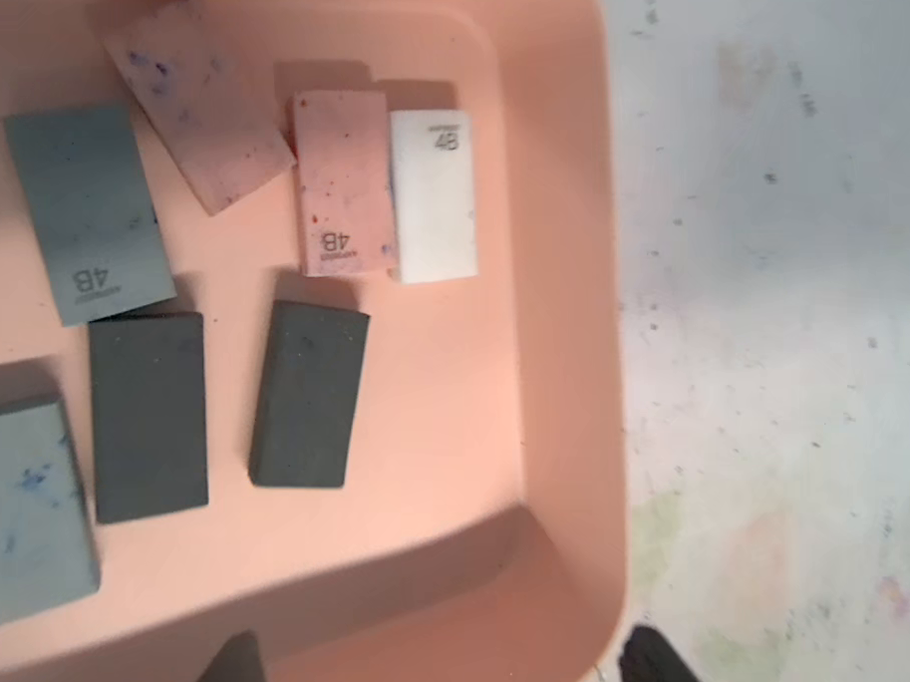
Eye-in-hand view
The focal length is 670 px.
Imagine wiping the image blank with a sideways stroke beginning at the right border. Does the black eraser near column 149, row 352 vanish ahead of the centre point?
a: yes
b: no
b

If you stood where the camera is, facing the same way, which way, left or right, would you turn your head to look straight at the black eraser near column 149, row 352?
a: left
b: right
a

